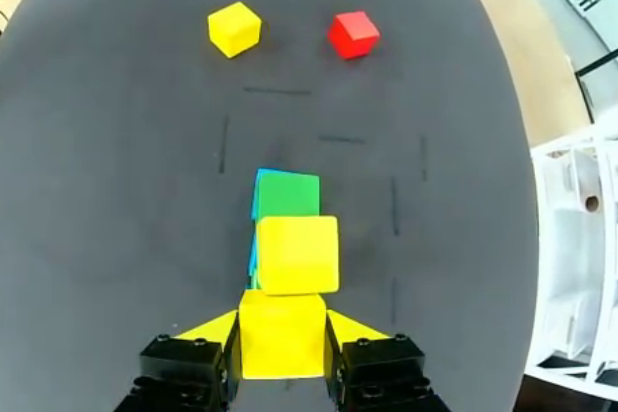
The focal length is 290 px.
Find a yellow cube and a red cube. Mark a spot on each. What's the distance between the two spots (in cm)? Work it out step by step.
Yellow cube: pixel (298, 247), depth ~ 10.8 cm
Red cube: pixel (355, 34), depth ~ 19.7 cm
Gap in the image plane ~ 16.3 cm
Depth gap = 19.7 - 10.8 = 8.9 cm
Total distance = sqrt(gap in the image plane**2 + depth gap**2) = sqrt(16.3**2 + 8.9**2) = 18.6 cm
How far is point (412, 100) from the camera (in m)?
0.231
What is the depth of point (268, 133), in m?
0.204
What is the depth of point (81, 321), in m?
0.162
